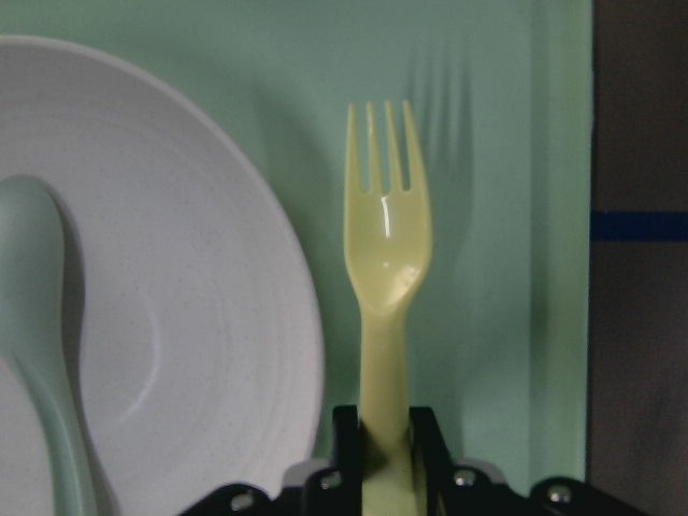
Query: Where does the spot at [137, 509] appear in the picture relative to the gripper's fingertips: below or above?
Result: below
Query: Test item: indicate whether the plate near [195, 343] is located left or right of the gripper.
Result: left
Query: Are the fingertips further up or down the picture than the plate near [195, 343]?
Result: down
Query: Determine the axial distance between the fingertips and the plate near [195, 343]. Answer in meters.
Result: 0.017 m
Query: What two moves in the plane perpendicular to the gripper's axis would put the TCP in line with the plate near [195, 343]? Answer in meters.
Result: left 0.065 m, up 0.027 m
